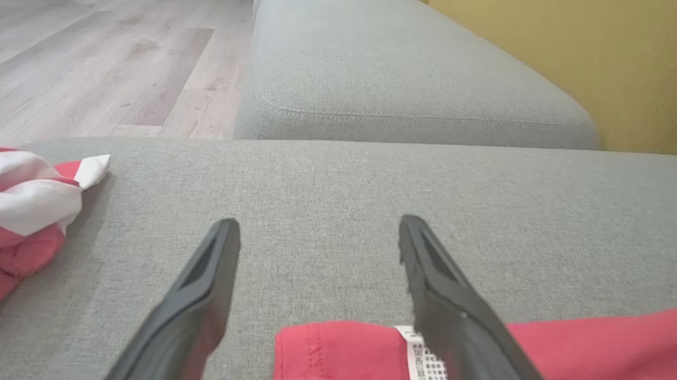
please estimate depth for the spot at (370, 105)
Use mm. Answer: 579
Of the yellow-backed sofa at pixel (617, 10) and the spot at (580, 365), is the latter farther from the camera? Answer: no
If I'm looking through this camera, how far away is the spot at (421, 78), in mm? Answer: 638
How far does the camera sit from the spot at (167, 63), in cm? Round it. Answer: 165
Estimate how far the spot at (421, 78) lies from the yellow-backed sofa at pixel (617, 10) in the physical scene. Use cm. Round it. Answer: 35
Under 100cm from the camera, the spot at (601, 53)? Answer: yes
